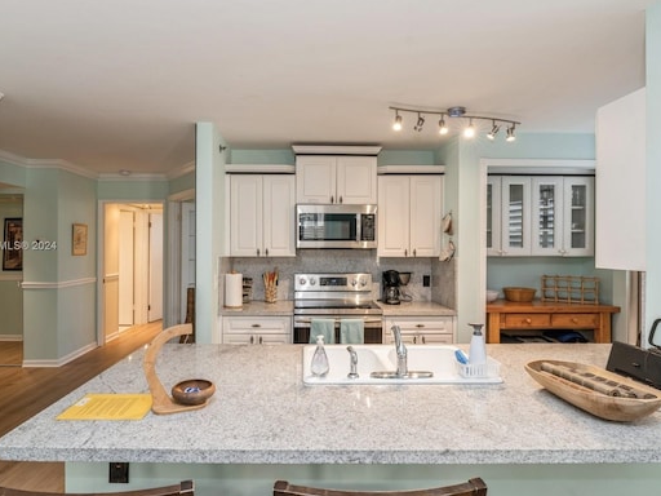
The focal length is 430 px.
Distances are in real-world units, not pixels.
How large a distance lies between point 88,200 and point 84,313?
1459 millimetres

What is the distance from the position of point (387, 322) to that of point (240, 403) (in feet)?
7.79

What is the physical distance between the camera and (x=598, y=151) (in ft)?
6.64

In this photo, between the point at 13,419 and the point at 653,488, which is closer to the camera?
the point at 653,488

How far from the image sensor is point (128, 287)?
7.15 meters

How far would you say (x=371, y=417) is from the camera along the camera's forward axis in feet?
4.59

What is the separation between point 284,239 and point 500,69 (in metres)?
2.30

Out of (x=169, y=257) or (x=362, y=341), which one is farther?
(x=169, y=257)

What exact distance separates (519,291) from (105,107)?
391cm

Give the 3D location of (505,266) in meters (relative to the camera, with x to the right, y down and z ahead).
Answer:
(1.81, 0.19, 4.56)

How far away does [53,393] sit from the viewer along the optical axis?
396cm

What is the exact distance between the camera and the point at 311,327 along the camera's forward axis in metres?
3.39

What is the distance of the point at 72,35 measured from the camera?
1.90 meters

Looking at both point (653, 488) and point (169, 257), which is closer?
point (653, 488)

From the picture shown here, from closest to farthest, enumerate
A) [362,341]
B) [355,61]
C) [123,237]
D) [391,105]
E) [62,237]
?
[355,61] → [391,105] → [362,341] → [62,237] → [123,237]

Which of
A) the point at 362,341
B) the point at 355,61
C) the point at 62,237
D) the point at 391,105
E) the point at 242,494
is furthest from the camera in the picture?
the point at 62,237

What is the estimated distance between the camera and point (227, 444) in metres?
1.19

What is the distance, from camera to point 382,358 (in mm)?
2117

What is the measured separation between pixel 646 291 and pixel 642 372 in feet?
1.11

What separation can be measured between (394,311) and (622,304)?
2.11 metres

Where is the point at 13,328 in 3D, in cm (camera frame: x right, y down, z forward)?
(-461, 117, 592)

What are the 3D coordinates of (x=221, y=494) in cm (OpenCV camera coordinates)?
(-39, 87, 148)

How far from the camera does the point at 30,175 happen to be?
4.67 metres
